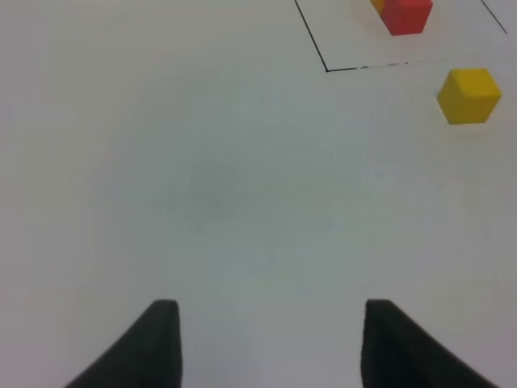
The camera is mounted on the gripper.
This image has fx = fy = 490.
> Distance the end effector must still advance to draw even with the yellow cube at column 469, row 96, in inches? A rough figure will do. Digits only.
15
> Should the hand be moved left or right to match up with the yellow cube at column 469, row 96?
right
